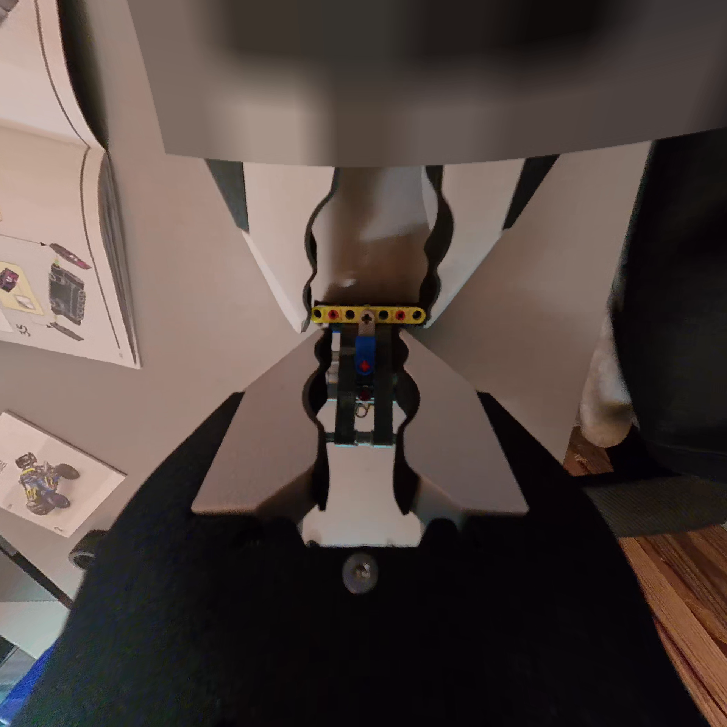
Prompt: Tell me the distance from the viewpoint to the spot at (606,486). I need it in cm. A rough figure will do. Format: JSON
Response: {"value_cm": 32}

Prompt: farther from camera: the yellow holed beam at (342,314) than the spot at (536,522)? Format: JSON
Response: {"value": true}

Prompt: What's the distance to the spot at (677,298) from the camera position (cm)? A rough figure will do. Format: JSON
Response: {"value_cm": 19}

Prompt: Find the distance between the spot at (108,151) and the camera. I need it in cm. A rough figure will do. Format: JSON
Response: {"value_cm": 16}

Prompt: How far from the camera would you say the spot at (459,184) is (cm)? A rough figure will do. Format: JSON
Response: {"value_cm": 9}

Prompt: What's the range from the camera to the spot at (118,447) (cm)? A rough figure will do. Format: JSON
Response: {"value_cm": 27}

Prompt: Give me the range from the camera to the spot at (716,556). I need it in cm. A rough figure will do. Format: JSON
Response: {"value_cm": 56}

